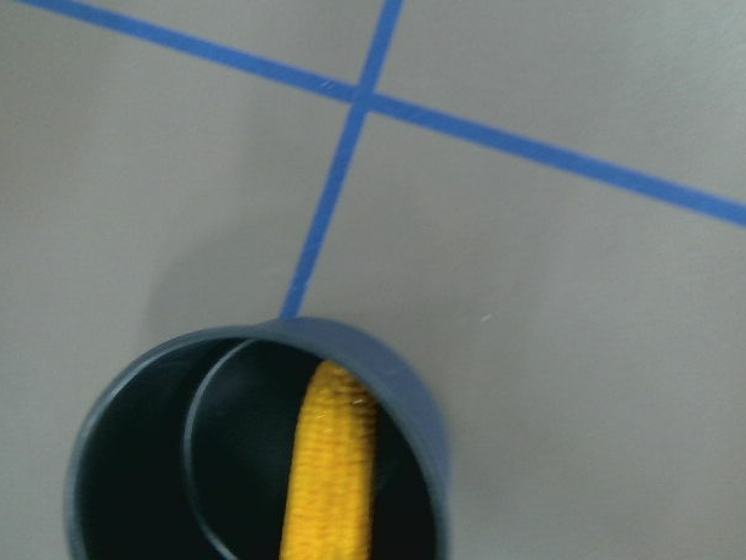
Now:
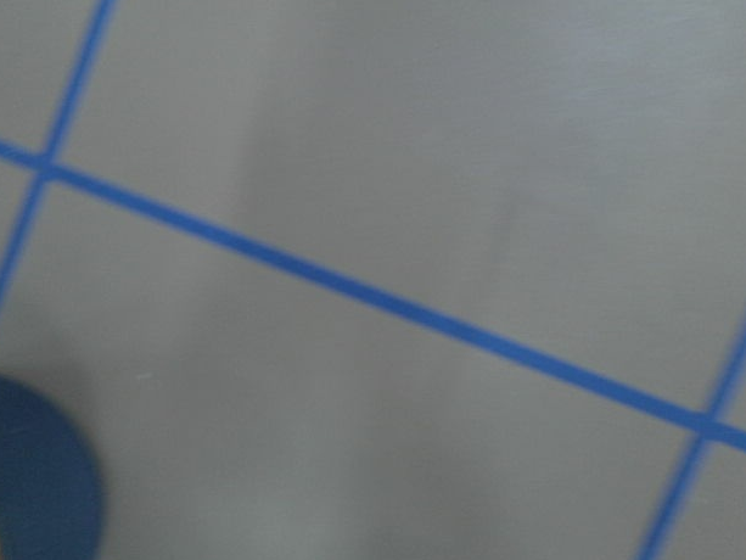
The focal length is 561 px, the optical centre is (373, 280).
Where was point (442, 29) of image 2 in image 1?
out of view
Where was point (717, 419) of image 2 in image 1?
out of view
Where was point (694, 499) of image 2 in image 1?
out of view
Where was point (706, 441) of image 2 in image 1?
out of view
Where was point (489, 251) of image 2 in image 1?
out of view
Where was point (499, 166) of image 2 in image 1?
out of view
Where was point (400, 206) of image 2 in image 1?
out of view
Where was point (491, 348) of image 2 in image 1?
out of view
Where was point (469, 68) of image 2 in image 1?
out of view
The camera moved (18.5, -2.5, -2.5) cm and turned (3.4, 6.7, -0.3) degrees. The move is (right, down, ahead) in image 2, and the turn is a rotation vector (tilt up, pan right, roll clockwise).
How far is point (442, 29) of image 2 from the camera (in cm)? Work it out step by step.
Same point in image 1: out of view, so can't triangulate
Estimated depth ≈ 31.7 cm
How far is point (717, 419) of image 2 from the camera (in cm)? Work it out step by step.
Same point in image 1: out of view, so can't triangulate
Estimated depth ≈ 30.1 cm
